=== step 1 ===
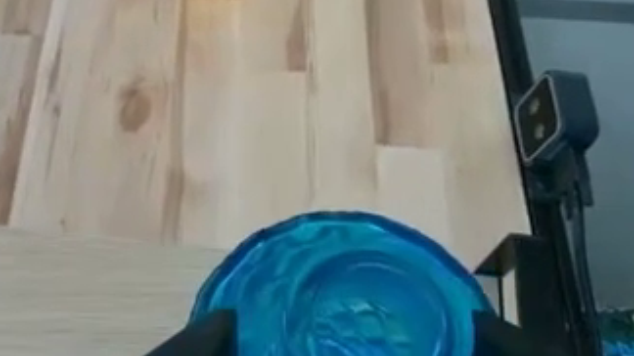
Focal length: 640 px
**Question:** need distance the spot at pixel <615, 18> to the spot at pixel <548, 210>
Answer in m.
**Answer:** 1.524 m

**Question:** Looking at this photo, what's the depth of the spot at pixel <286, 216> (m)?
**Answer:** 0.385 m

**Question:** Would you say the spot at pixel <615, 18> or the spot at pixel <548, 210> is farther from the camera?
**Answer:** the spot at pixel <615, 18>

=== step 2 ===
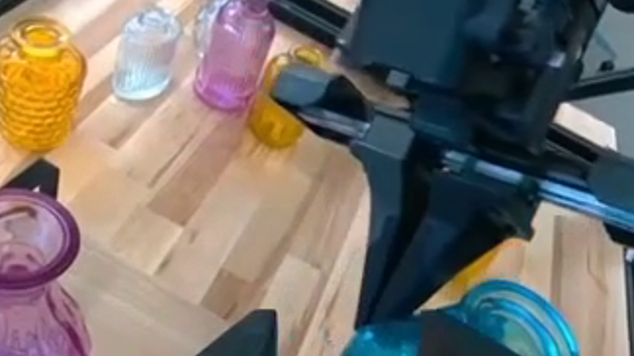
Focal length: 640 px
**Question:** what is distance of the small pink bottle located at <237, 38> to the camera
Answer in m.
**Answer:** 0.622 m

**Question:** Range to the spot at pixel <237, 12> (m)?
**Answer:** 0.618 m

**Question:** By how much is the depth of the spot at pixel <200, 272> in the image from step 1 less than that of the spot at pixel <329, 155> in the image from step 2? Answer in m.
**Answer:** 0.473 m

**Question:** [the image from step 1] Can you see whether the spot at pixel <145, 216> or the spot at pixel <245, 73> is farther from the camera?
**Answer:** the spot at pixel <245, 73>

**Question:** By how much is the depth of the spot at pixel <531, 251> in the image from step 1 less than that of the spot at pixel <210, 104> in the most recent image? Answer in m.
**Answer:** 0.473 m

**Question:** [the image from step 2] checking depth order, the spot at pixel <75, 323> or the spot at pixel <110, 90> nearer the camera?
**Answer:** the spot at pixel <75, 323>

